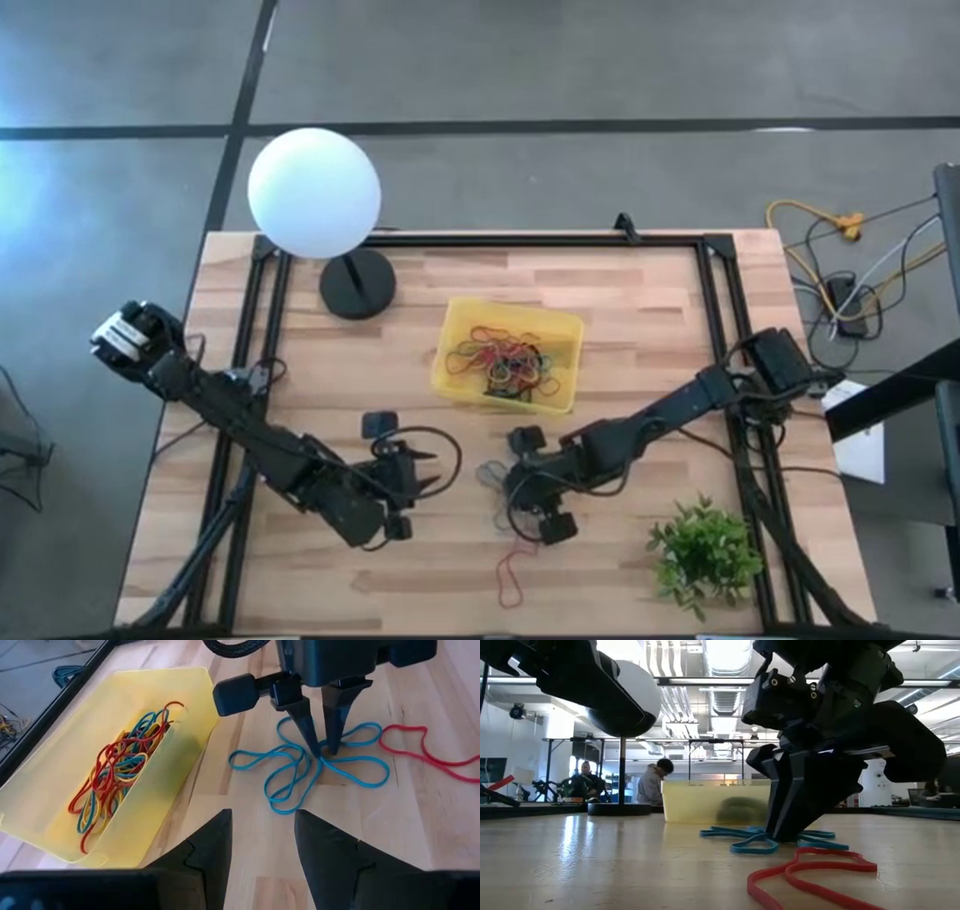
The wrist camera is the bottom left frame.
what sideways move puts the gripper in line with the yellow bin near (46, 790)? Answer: 10.5 inches left
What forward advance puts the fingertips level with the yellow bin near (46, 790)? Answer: 7.6 inches
